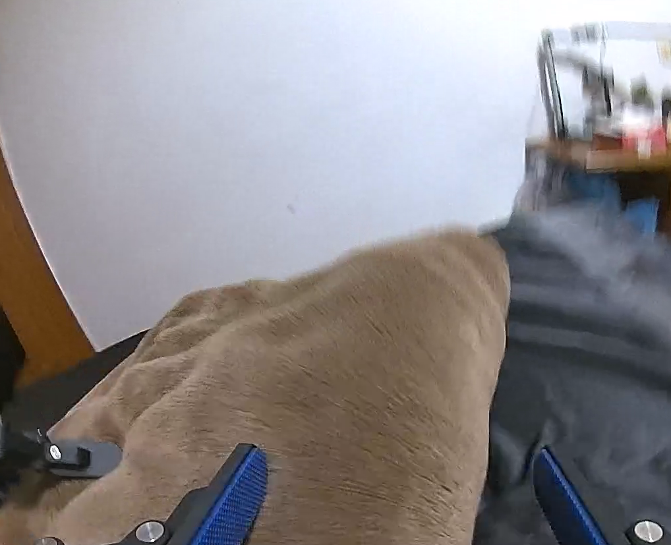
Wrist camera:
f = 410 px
camera to pixel (367, 109) distance pls
Estimated at 1.46 m.
I want to know how far pixel (416, 109) is from the camera.
It's about 1.45 m away.
How much distance lies between pixel (125, 324) and pixel (416, 109), point to point?
I get 1.59 m.
Depth-wise, which is further back, pixel (507, 451) or pixel (265, 140)?
Pixel (265, 140) is farther.
